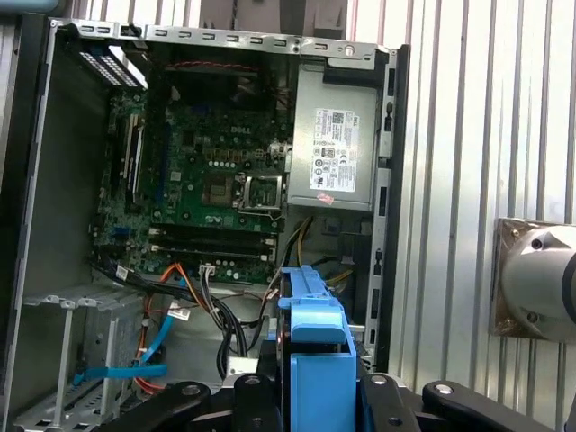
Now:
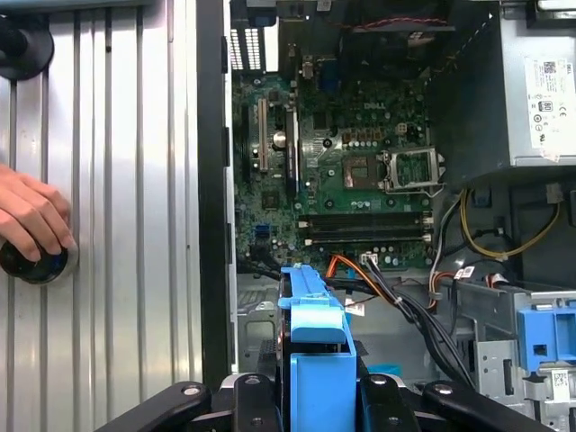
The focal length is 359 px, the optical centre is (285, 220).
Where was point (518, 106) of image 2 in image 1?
[303, 150]
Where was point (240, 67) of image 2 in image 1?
[119, 84]
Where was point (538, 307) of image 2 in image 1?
hidden
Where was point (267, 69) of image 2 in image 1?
[145, 87]
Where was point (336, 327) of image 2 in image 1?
on the gripper
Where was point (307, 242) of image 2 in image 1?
[153, 248]
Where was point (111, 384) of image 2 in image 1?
out of view
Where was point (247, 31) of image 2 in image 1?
[101, 55]
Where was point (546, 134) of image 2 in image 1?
[325, 178]
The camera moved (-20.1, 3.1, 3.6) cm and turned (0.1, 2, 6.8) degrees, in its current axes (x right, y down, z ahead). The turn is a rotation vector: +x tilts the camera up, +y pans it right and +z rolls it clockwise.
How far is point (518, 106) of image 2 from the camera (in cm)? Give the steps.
In image 1: (303, 150)
Lens distortion: small
With the camera's turn undone = (303, 150) rotated by (-0.1, -2, -6.8) degrees = (282, 150)
Shift in x = 282 - 518 = -236 px
Pixels from centre = 282 - 285 = -3 px
Depth = (focal length * move right - pixels from centre * move ahead) / shift = (359 * (-20.1) - (-3) * 3.6) / (-236) = (-7215.9 - (-10.8)) / (-236) = -7205.1 / (-236) = 30.5 cm
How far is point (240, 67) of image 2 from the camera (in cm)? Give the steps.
In image 1: (119, 84)
Lens distortion: small
With the camera's turn undone = (119, 84) rotated by (-0.1, -2, -6.8) degrees = (88, 104)
Shift in x = 88 - 240 = -152 px
Pixels from centre = 88 - 285 = -197 px
Depth = (focal length * move right - pixels from centre * move ahead) / shift = (359 * (-20.1) - (-197) * 3.6) / (-152) = (-7215.9 - (-709.2)) / (-152) = -6506.7 / (-152) = 42.8 cm
